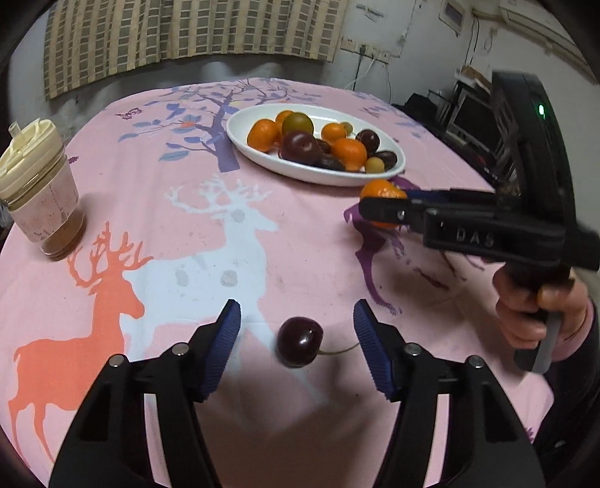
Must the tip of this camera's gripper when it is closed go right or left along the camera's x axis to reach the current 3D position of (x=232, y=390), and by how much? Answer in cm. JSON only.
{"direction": "left", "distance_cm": 3.7}

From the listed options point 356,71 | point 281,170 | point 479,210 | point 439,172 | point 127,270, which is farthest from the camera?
point 356,71

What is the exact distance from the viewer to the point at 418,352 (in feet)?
0.23

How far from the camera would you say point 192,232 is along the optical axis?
182mm

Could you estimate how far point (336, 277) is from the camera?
0.586 ft

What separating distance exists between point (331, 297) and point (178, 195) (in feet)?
0.58

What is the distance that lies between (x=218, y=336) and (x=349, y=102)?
0.70 metres

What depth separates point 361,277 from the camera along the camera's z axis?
18.3 centimetres

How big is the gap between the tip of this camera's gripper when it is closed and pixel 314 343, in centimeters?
2.3

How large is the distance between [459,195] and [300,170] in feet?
0.49

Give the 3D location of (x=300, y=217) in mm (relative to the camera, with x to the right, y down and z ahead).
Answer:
(4, -28, 215)

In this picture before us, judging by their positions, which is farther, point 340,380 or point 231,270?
point 231,270

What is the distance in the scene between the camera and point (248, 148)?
0.726ft

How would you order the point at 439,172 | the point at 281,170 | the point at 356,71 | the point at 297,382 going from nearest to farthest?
the point at 297,382 → the point at 281,170 → the point at 439,172 → the point at 356,71

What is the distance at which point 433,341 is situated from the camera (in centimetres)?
15.0

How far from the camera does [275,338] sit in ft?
0.46

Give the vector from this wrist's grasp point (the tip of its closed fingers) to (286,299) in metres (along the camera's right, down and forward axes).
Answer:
(-0.007, 0.002, 0.029)

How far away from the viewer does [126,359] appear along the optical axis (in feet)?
0.20

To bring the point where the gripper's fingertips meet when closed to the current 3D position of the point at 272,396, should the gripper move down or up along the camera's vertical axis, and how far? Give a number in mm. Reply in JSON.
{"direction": "down", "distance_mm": 52}

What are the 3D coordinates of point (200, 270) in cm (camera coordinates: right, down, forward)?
(-7.1, 1.7, 16.1)

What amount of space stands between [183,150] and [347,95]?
58.8cm

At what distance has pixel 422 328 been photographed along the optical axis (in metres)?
0.16

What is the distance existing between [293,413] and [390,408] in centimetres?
6.4

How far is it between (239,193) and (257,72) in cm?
102.1

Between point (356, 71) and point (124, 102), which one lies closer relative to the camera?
point (124, 102)

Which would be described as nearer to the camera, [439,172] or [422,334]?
[422,334]

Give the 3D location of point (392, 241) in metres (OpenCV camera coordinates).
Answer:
(0.096, -0.006, 0.219)
